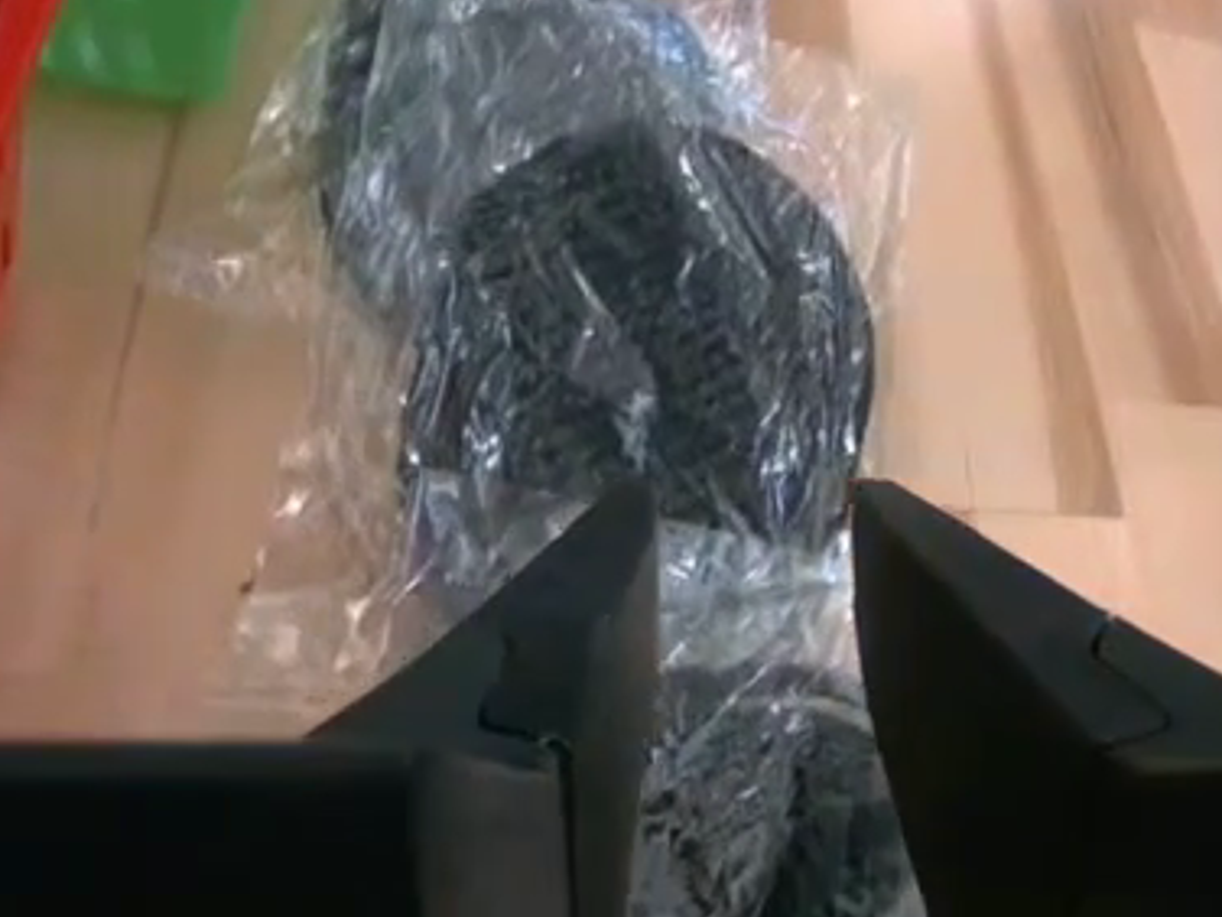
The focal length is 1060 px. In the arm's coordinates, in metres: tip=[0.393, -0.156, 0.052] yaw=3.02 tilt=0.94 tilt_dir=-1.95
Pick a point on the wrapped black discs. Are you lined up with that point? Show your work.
Wrapped black discs: at (602, 287)
Spot straight below the gripper: (616, 666)
Offset right in the image ≈ -0.009 m
Offset up in the image ≈ 0.055 m
Image right, in the arm's axes = (cos(yaw), sin(yaw)) = (cos(3.02), sin(3.02)) = (-0.993, 0.121)
Image up, in the arm's axes = (-sin(yaw), cos(yaw)) = (-0.121, -0.993)
Move = offset right × image right + offset up × image up = -0.009 × (-0.993, 0.121) + 0.055 × (-0.121, -0.993) = (0.002, -0.056) m
Goal = tip + move = (0.393, -0.156) + (0.002, -0.056) = (0.395, -0.212) m
Distance to move = √(0.002² + (-0.056)²) = 0.056 m
Lined up (within 0.02 m)? 0.056 ≥ 0.02, so no
